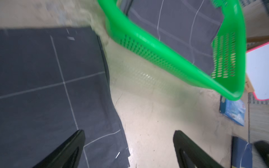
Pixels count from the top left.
hand lateral shift for the basket at x=145, y=40: right 0.6 inches
left-right and up-down from the gripper's centerline to the folded pillowcase at x=44, y=72: left 5.0 inches; up 1.5 inches
Vertical direction from the gripper's centerline to the basket at x=145, y=40 in wrist view: up
